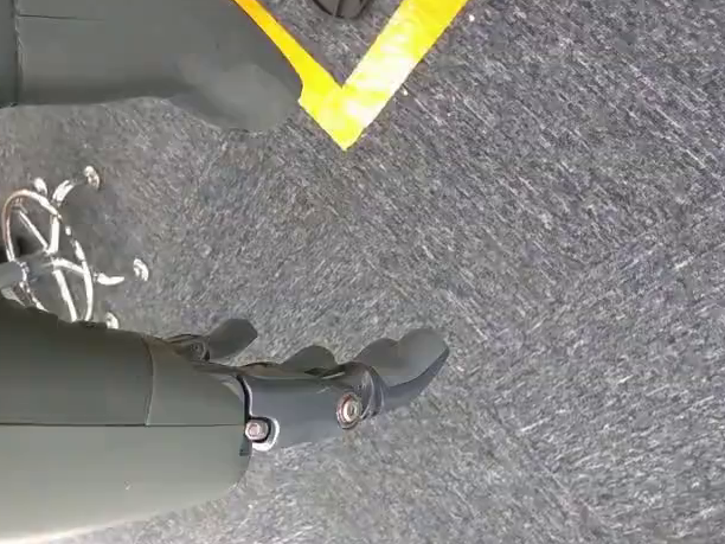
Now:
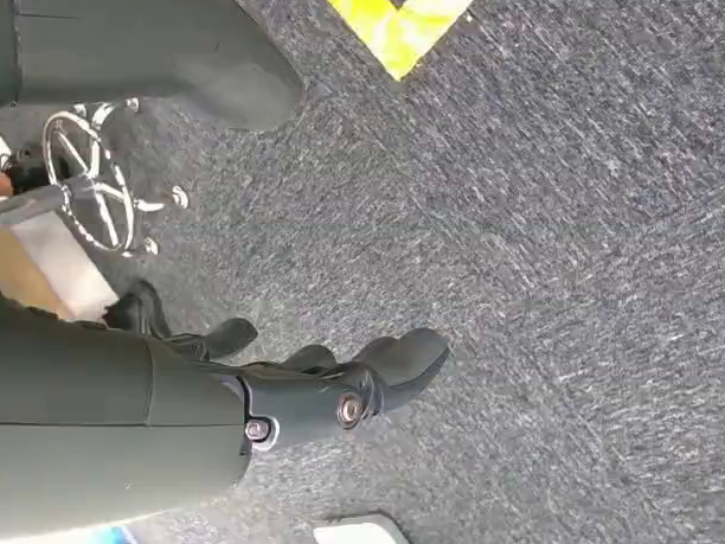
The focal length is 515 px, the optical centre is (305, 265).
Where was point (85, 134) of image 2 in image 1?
[45, 212]
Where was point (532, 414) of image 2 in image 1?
[500, 469]
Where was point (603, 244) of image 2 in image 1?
[546, 293]
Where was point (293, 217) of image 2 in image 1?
[252, 284]
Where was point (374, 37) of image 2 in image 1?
[321, 111]
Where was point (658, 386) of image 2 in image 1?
[614, 431]
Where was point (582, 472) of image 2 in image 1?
[555, 528]
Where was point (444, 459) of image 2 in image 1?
[418, 526]
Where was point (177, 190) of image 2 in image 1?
[137, 263]
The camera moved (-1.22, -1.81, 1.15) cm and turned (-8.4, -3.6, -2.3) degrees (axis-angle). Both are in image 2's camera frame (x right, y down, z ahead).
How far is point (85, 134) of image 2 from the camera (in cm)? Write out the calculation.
Match in image 1: (45, 212)
Lens distortion: small
With the camera's turn undone = (45, 212) rotated by (8.4, 3.6, 2.3) degrees = (82, 127)
Shift in y = 127 − 134 = -7 px, too small to triangulate
Estimated depth ≈ 108.3 cm
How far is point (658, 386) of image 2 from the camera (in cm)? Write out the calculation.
Match in image 1: (614, 431)
Lens distortion: small
With the camera's turn undone = (614, 431) rotated by (8.4, 3.6, 2.3) degrees = (641, 368)
Shift in y = 368 − 386 = -18 px
Pixels from centre = 368 − 265 = 103 px
Depth = (focal length × move down − pixels from centre × move ahead) ÷ shift = (515 × (-1.81) − 103 × 1.15) ÷ (-18) = (-932.15 − 118.45) ÷ (-18) = -1050.6 ÷ (-18) = 58.4 cm
